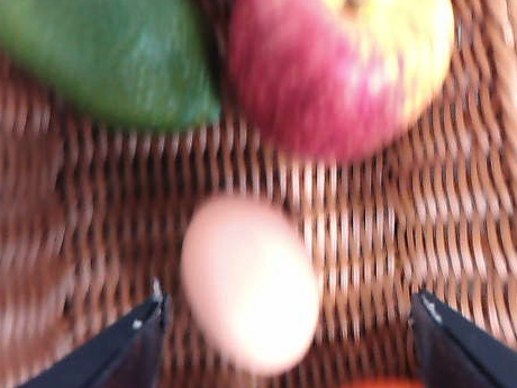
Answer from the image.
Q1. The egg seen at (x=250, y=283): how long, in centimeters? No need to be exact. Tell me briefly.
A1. 6 cm, roughly.

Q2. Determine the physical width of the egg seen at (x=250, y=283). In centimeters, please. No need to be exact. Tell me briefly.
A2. Maybe 4 cm.

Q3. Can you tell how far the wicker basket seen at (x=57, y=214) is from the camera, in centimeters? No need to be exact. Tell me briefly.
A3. Approximately 18 cm.

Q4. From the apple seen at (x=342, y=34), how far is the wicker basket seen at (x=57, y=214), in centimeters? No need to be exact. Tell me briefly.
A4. approx 12 cm

